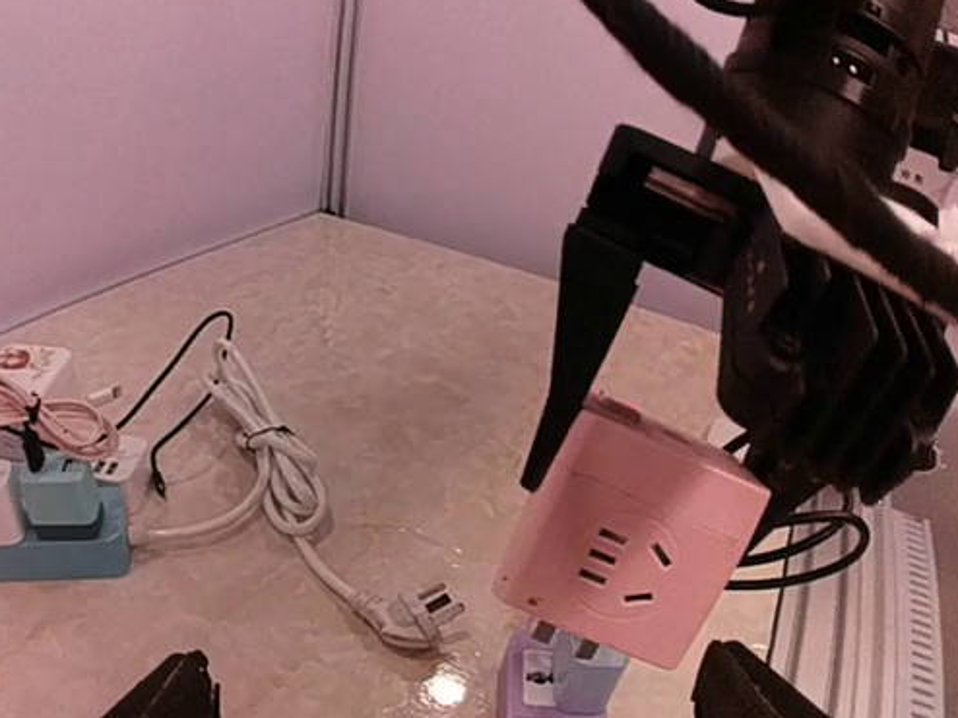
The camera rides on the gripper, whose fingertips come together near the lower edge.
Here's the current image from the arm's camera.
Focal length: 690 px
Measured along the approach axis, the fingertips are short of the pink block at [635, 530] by 7 centimeters.
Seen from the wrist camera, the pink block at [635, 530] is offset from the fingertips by 5 centimeters to the right.
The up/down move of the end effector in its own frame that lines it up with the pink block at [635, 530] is 3 centimeters down.
